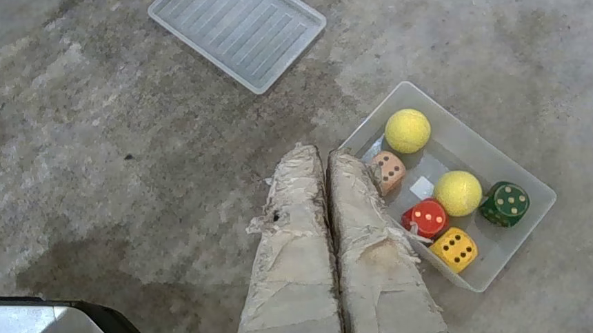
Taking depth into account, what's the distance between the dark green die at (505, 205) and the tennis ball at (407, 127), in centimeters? about 16.9 centimeters
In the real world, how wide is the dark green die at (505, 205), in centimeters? about 5.4 centimeters
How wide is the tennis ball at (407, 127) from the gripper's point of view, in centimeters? about 6.3 centimeters
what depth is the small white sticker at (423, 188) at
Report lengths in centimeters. about 65.7 centimeters
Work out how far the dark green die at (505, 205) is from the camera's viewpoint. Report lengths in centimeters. about 59.9 centimeters
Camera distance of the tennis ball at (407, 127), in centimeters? about 62.5 centimeters
